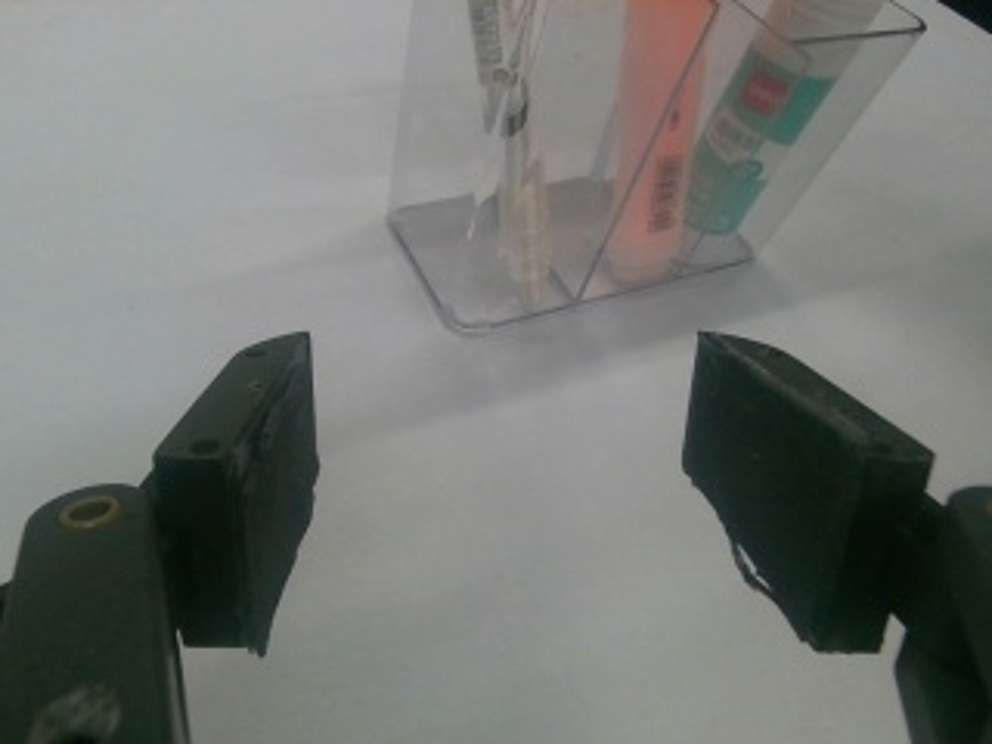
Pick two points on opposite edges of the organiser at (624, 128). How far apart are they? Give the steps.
Actual size ≈ 13.1 cm
Edges: (395, 165), (819, 165)
Size in the image = 819 − 395 = 424 px
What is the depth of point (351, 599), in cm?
15.1
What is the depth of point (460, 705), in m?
0.141
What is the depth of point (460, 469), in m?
0.175
